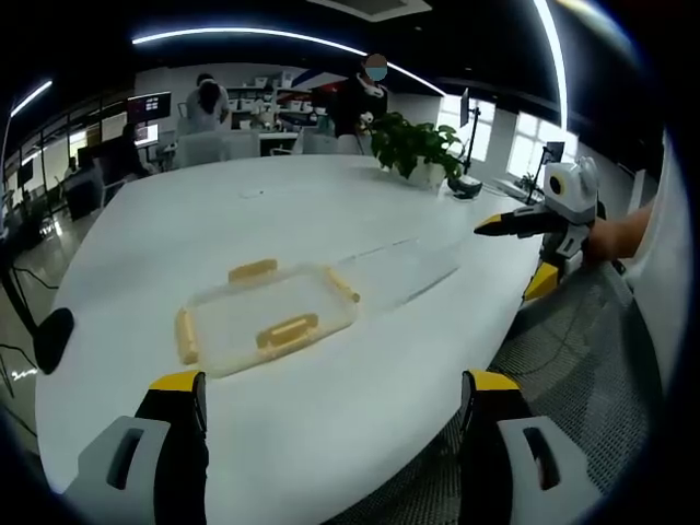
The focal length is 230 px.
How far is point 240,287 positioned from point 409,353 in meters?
0.211

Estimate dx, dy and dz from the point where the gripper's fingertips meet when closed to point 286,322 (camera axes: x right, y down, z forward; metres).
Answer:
(-0.048, -0.001, 0.068)

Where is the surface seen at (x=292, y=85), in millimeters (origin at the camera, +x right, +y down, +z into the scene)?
(-1194, -4141, 4092)

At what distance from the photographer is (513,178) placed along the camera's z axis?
12.696 feet

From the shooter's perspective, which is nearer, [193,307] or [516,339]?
[193,307]

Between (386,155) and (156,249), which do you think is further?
(386,155)

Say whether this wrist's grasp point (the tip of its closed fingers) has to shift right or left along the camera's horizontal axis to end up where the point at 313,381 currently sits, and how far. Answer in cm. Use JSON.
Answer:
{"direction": "left", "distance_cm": 2.4}

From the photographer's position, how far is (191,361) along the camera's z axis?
170 millimetres

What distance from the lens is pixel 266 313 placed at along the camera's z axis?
23.9 cm

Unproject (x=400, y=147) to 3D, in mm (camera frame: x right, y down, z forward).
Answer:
(206, -430, 753)

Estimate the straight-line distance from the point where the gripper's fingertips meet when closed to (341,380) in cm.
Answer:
8.1

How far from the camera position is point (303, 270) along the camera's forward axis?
1.021 feet

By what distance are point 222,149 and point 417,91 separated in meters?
6.018

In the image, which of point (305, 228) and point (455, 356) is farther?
point (305, 228)

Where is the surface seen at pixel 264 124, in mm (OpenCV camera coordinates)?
(-1795, -3156, 4290)

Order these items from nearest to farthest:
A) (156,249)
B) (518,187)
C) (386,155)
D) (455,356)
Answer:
1. (455,356)
2. (156,249)
3. (386,155)
4. (518,187)

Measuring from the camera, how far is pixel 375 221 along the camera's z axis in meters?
0.484

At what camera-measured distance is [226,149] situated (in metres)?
0.976

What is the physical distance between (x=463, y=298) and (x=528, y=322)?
0.130 metres

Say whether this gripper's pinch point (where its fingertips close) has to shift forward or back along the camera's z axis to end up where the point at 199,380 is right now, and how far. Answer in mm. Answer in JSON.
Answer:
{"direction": "back", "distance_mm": 40}

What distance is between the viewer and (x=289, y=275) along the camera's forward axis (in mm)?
298

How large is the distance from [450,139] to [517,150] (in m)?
4.883

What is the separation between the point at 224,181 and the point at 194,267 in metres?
0.486

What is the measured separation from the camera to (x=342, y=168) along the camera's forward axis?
93.5 centimetres

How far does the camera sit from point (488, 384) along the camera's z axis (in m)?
0.080

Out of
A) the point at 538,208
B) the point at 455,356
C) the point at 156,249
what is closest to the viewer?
the point at 455,356

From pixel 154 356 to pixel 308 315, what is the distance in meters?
0.170
